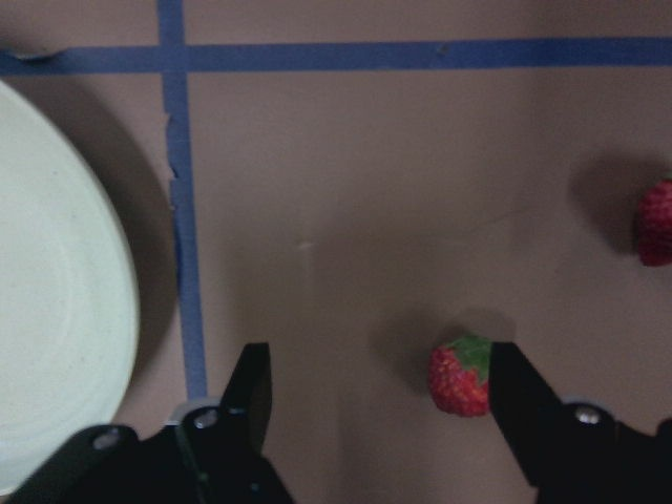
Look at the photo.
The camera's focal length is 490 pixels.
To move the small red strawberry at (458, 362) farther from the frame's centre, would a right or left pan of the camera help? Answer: left
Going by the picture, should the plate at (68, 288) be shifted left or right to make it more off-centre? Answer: left
